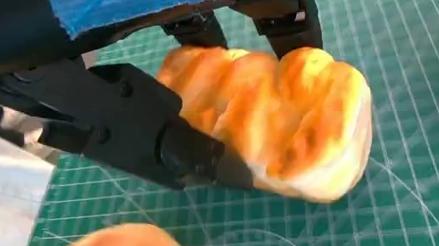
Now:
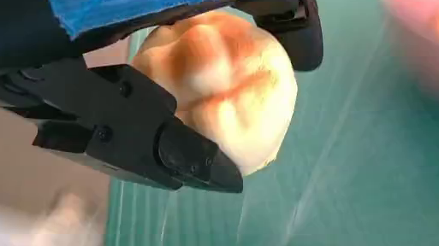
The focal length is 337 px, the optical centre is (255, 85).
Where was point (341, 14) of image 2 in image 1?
out of view
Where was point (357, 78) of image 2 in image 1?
[433, 44]
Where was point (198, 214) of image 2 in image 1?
out of view
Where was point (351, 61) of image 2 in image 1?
[428, 13]
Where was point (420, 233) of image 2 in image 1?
out of view
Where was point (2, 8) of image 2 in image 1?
on the gripper
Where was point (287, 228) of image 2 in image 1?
out of view
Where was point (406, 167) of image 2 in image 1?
out of view
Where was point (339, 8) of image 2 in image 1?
out of view
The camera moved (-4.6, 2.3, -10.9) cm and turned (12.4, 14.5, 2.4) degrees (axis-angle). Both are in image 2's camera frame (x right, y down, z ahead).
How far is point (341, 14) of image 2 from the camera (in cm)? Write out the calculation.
In image 1: out of view, so can't triangulate
Depth by eye ≈ 39.3 cm
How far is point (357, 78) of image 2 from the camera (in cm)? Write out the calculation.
In image 1: (433, 44)
Lens distortion: small
Without the rotation = (433, 44) rotated by (-12.4, -14.5, -2.4) degrees = (334, 113)
Shift in y = 113 - 78 = 35 px
Pixels from centre = 113 - 85 = 28 px
Depth = (focal length * move down - pixels from centre * move ahead) / shift = (337 * 2.3 - 28 * (-10.9)) / 35 = (775.1 - (-305.2)) / 35 = 1080.3 / 35 = 30.9 cm
